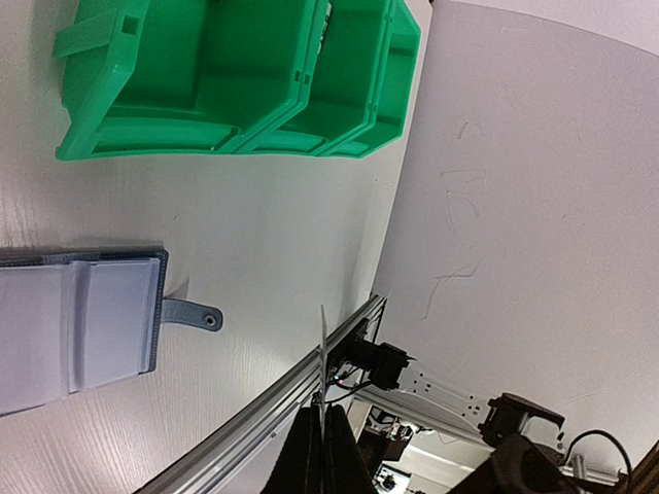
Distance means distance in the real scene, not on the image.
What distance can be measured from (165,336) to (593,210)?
0.800 metres

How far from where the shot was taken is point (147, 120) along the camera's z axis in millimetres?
152

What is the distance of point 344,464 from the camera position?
0.210 ft

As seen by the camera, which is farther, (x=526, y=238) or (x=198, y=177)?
(x=526, y=238)

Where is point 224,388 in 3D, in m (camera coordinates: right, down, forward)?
(-0.110, 0.171, 0.374)

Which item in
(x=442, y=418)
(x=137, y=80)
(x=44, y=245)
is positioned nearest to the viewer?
(x=44, y=245)

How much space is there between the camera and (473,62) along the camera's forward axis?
66.1 centimetres

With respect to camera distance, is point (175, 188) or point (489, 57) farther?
point (489, 57)

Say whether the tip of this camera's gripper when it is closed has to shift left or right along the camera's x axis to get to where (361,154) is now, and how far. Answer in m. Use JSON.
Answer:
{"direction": "right", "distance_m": 0.052}

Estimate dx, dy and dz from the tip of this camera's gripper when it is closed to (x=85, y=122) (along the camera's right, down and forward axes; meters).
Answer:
(-0.095, -0.101, 0.022)

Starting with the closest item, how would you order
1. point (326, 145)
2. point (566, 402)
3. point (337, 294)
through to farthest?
1. point (326, 145)
2. point (337, 294)
3. point (566, 402)

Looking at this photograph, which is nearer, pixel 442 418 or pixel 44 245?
pixel 44 245

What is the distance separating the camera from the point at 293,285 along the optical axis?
1.492 ft

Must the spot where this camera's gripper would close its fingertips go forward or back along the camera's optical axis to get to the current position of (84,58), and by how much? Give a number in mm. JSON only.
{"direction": "forward", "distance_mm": 22}

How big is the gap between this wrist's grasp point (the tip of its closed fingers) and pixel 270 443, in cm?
52.7

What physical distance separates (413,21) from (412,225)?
1.734 ft

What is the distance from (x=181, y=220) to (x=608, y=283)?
2.727 ft

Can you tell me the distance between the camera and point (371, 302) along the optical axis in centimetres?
86.2

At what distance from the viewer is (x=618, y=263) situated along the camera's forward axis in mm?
580

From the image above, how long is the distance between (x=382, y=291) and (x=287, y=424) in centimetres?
42.6

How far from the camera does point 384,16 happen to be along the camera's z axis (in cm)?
26.8

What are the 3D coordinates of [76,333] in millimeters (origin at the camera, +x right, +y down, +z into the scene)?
(-153, 58, 180)

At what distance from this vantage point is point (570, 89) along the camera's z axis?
1.864ft

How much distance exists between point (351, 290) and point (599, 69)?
73.0 centimetres

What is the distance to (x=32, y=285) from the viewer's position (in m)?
0.148

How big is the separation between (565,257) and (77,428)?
33.74 inches

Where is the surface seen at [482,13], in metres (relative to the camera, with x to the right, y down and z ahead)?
(0.368, -0.514, 0.621)
